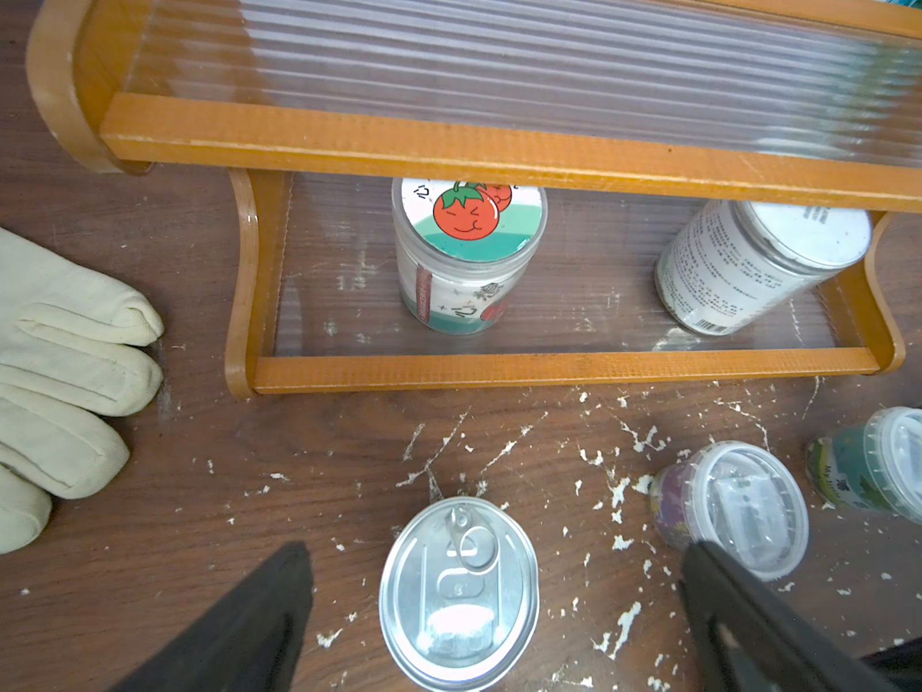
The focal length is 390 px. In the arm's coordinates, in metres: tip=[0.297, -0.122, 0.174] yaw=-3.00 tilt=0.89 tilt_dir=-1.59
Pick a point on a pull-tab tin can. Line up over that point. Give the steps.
Pull-tab tin can: at (459, 580)
Spot straight below the gripper: (452, 541)
Gap right in the image: about 0.004 m
Gap up in the image: about -0.016 m
Image right, in the arm's axes = (cos(yaw), sin(yaw)) = (cos(-3.00), sin(-3.00)) = (-0.990, -0.141)
Image up, in the arm's axes = (-sin(yaw), cos(yaw)) = (0.141, -0.990)
Move = gap right * image right + gap up * image up = 0.004 * (-0.990, -0.141) + (-0.016) * (0.141, -0.990) = (-0.006, 0.015) m
Goal = tip + move = (0.297, -0.122) + (-0.006, 0.015) = (0.291, -0.107) m
Length of the move = sqrt((-0.006)^2 + 0.015^2) = 0.016 m
Lined up before moving (within 0.02 m)? 0.016 < 0.02, so yes
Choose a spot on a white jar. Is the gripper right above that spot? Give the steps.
White jar: at (471, 229)
Spot straight below the gripper: (452, 541)
Gap right in the image: about 0.000 m
Gap up in the image: about 0.136 m
Image right, in the arm's axes = (cos(yaw), sin(yaw)) = (cos(-3.00), sin(-3.00)) = (-0.990, -0.141)
Image up, in the arm's axes = (-sin(yaw), cos(yaw)) = (0.141, -0.990)
Move = gap right * image right + gap up * image up = 0.000 * (-0.990, -0.141) + 0.136 * (0.141, -0.990) = (0.019, -0.135) m
Goal = tip + move = (0.297, -0.122) + (0.019, -0.135) = (0.316, -0.257) m
Length of the move = sqrt(0.019^2 + (-0.135)^2) = 0.136 m
Lined up (within 0.02 m)? 0.136 >= 0.02, so no
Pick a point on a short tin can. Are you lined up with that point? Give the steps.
Short tin can: at (747, 253)
Spot straight below the gripper: (452, 541)
Gap right in the image: about 0.168 m
Gap up in the image: about 0.146 m
Image right, in the arm's axes = (cos(yaw), sin(yaw)) = (cos(-3.00), sin(-3.00)) = (-0.990, -0.141)
Image up, in the arm's axes = (-sin(yaw), cos(yaw)) = (0.141, -0.990)
Move = gap right * image right + gap up * image up = 0.168 * (-0.990, -0.141) + 0.146 * (0.141, -0.990) = (-0.146, -0.168) m
Goal = tip + move = (0.297, -0.122) + (-0.146, -0.168) = (0.151, -0.290) m
Length of the move = sqrt((-0.146)^2 + (-0.168)^2) = 0.223 m
Lined up (within 0.02 m)? 0.223 >= 0.02, so no
